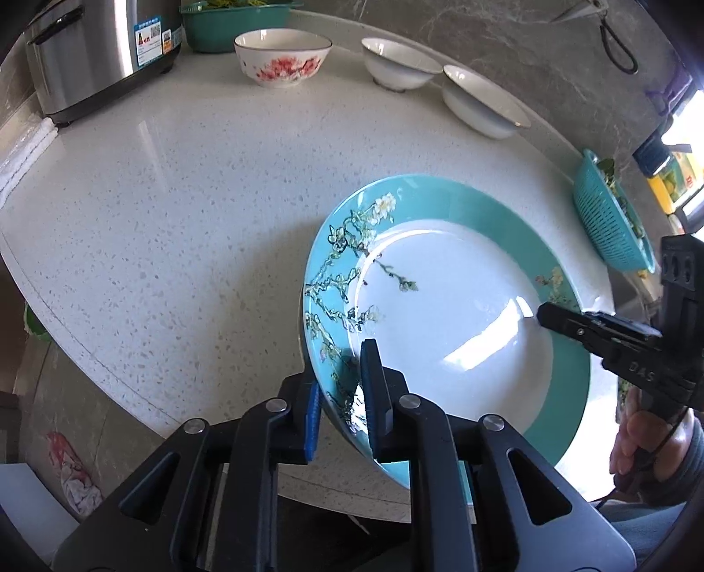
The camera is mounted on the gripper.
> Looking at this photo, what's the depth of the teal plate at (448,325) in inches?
It's roughly 6.1 inches from the lens.
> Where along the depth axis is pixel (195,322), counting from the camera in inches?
4.9 inches or so.
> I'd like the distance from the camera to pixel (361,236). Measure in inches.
I'd say 5.9 inches.
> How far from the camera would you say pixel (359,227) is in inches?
I'd say 5.9 inches.
